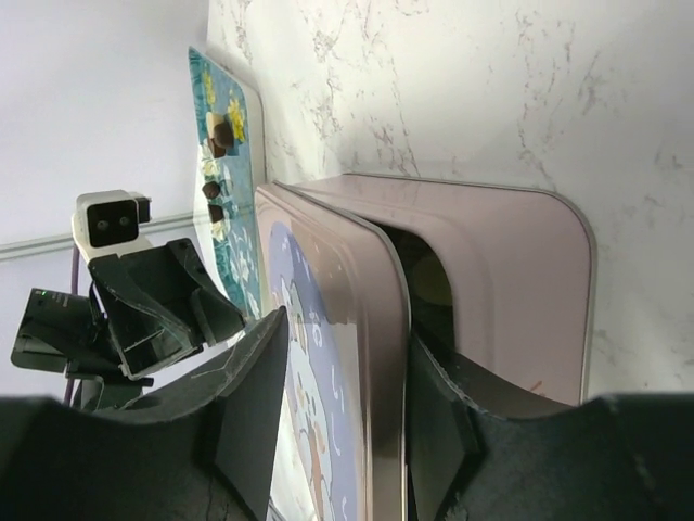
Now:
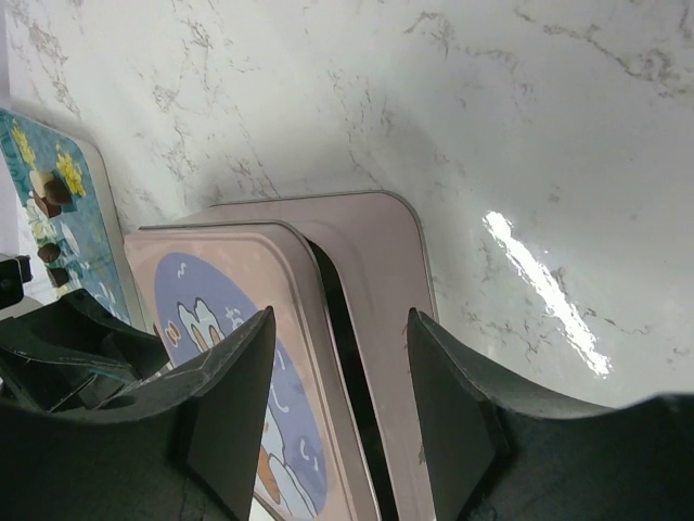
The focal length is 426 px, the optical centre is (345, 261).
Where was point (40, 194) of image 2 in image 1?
[210, 135]
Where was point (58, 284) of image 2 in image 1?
[213, 220]
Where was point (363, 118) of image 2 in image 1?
[552, 86]
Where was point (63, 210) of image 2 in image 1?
[227, 152]
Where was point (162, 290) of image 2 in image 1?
[270, 253]
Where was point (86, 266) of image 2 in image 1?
[235, 209]
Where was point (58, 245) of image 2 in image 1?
[219, 185]
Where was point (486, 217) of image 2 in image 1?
out of view
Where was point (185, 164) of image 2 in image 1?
[330, 122]
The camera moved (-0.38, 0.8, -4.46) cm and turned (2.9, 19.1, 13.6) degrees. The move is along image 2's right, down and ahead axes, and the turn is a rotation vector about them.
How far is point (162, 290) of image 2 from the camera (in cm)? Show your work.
Match in image 1: (270, 253)
Lens distortion: small
Without the rotation = (270, 253) rotated by (-2.9, -19.1, -13.6) degrees = (112, 313)
Disparity in x = 112 - 162 = -50 px
Pixels from centre = 112 - 345 = -233 px
Depth = (focal length * move right - pixels from centre * move ahead) / disparity = (426 * (-0.38) - (-233) * (-4.46)) / (-50) = (-161.88 - 1039.18) / (-50) = -1201.06 / (-50) = 24.0 cm
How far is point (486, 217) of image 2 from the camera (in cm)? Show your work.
Match in image 1: out of view, so can't triangulate
Depth ≈ 17.3 cm
